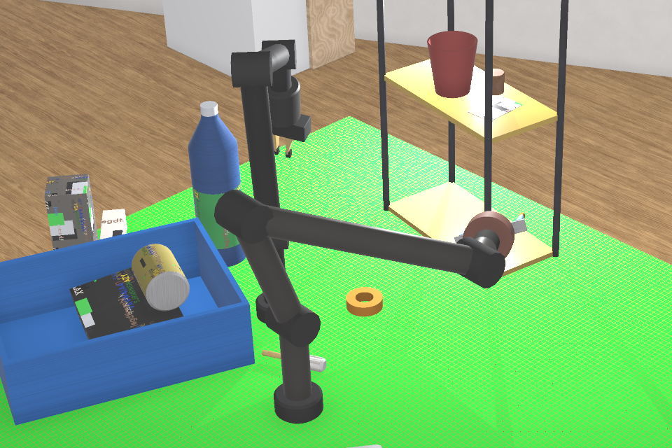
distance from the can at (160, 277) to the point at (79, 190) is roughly 0.29 m
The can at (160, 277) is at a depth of 2.43 m.
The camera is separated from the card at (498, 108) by 2.59 m.
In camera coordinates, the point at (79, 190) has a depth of 2.62 m.
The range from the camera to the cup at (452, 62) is 2.59 m.
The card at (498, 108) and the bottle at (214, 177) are 0.51 m apart.
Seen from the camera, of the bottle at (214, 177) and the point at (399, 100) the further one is the point at (399, 100).
